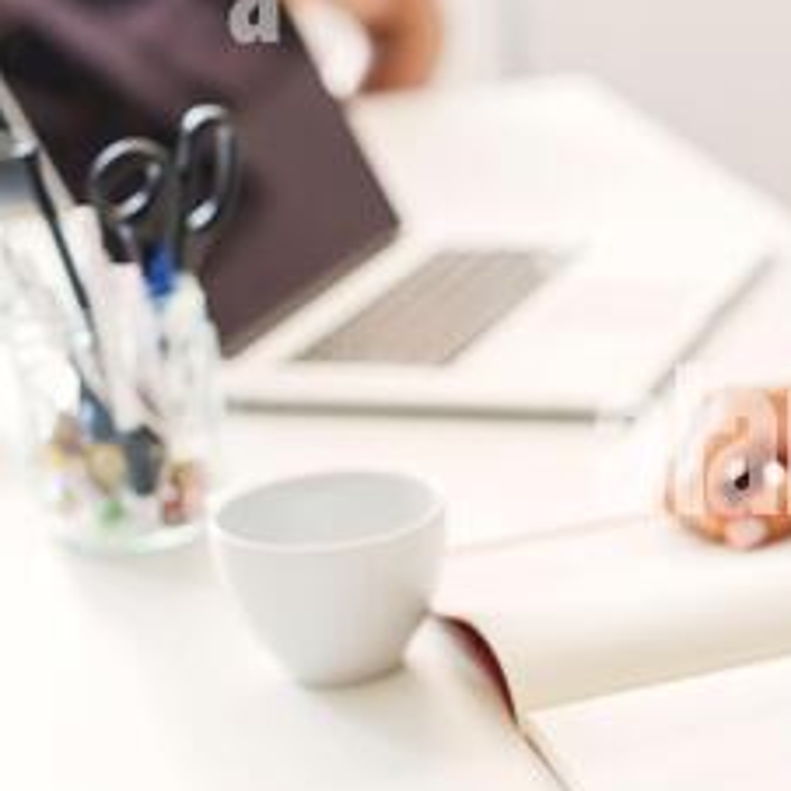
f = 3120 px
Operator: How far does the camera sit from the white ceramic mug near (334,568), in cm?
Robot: about 122.7 centimeters
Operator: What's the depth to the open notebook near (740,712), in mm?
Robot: about 1222 millimeters
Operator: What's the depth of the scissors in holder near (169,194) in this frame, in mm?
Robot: about 1430 millimeters
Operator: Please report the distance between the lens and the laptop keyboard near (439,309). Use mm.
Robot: about 1682 millimeters
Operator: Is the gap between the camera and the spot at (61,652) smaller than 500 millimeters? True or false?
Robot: false
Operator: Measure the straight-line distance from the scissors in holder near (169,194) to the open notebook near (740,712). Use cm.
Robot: about 40.4 centimeters
